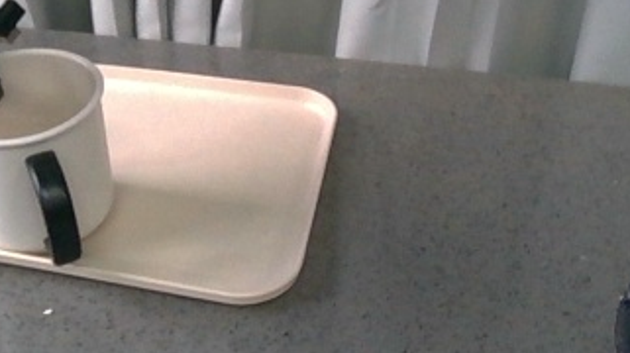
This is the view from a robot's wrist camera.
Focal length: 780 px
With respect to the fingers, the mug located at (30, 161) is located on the left.
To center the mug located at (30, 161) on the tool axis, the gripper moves 11 centimeters to the left and 15 centimeters down.
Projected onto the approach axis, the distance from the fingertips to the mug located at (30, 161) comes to 27 centimeters.
